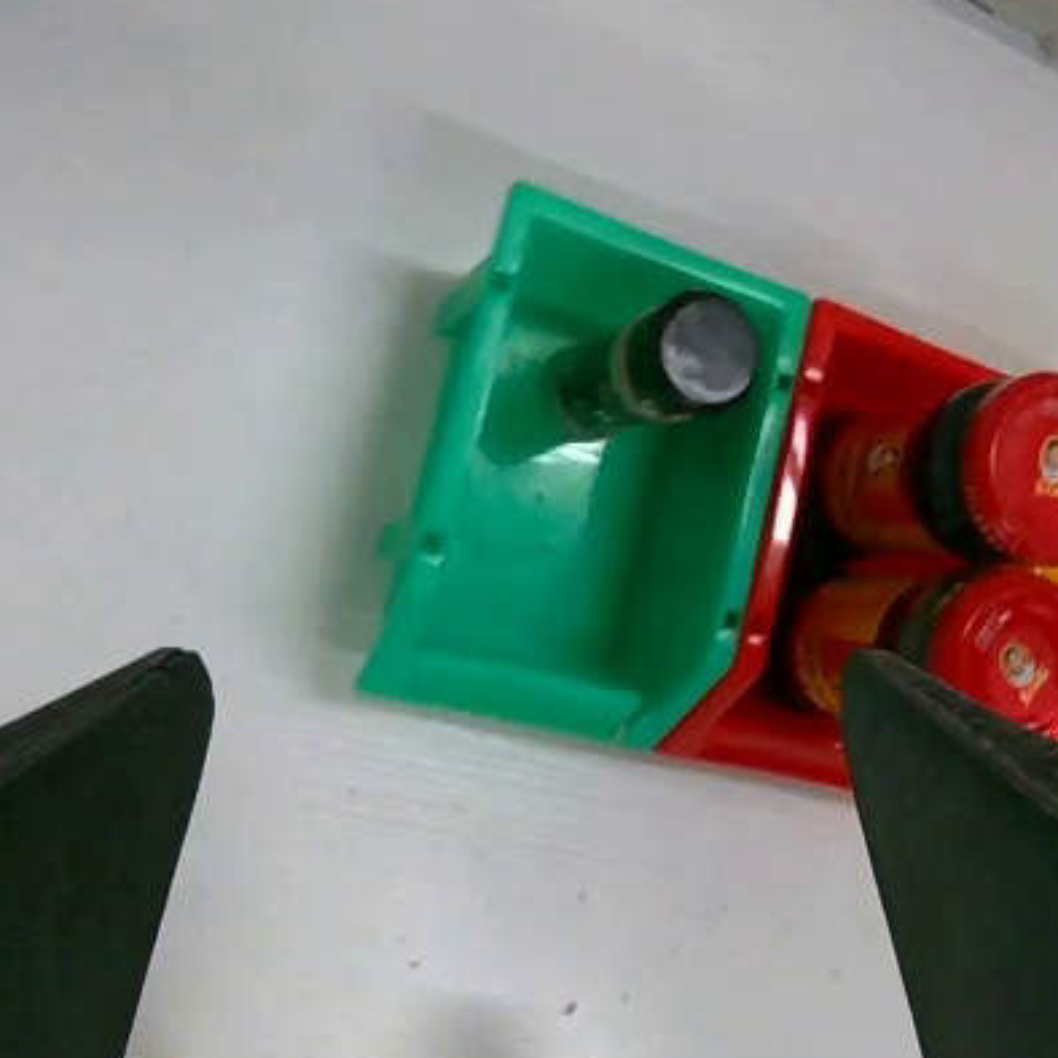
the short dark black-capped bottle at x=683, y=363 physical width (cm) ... 3.5
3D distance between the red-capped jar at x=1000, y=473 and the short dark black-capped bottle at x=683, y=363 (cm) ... 11.0
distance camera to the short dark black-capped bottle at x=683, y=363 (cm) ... 33.4
